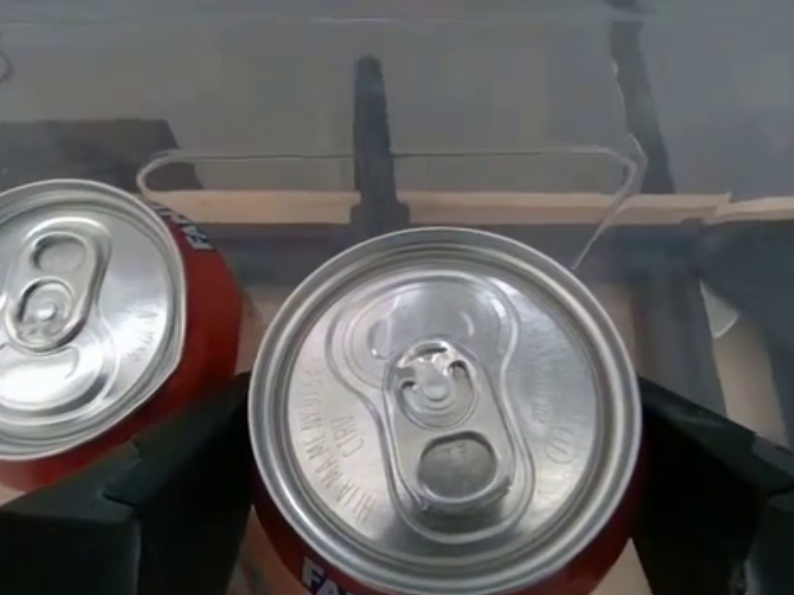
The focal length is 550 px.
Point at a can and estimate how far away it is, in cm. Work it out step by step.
Location: (444, 402)
Edges: (249, 415), (640, 415)
Span in pixels = 640 - 249 = 391 px
Physical span ≈ 5.5 cm
Distance = focal length × physical span / span in pixels = 550 × 5.5 / 391 = 7.7 cm
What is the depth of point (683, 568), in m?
0.073
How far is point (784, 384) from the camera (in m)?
0.213
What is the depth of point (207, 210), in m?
0.247
